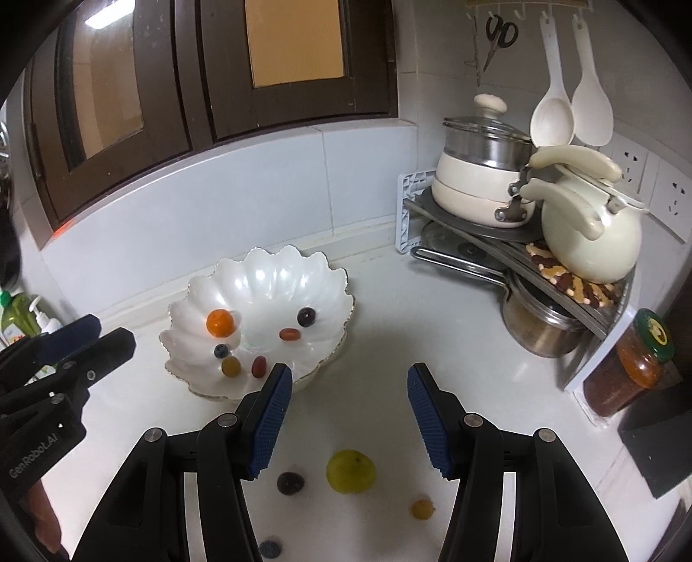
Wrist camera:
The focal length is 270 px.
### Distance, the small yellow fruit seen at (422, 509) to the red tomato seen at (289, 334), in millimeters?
approx 280 millimeters

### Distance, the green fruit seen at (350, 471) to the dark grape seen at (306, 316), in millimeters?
approx 225 millimeters

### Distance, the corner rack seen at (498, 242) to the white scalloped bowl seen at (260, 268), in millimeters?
approx 381 millimeters

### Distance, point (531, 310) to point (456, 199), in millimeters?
approx 184 millimeters

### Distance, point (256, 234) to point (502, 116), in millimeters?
approx 463 millimeters

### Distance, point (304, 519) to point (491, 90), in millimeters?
approx 630 millimeters

